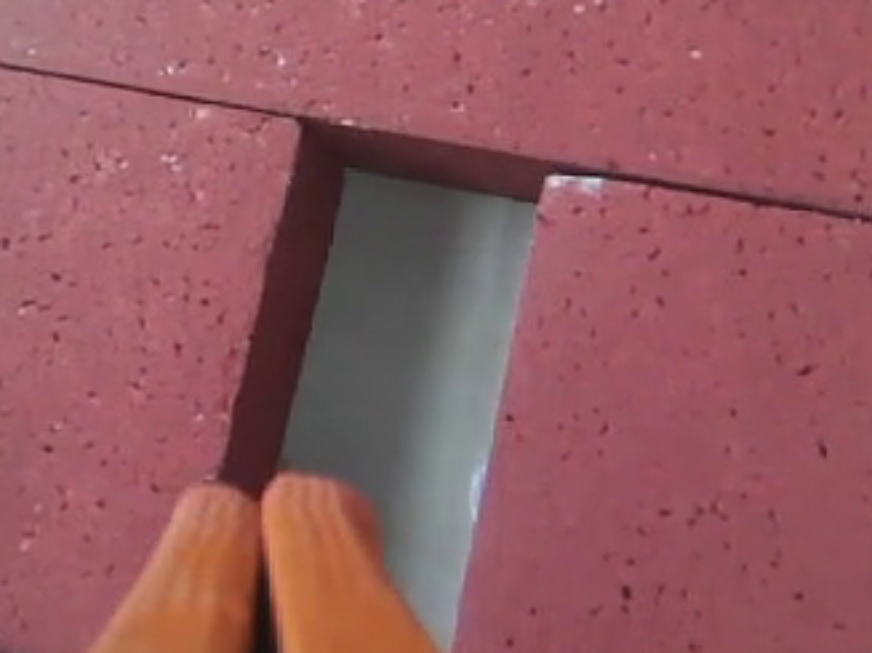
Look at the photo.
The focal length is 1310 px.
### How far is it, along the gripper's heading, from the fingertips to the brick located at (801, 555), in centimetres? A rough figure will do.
Approximately 10 cm

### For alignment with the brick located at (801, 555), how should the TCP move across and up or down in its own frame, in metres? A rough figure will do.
0.09 m to the right and 0.06 m down

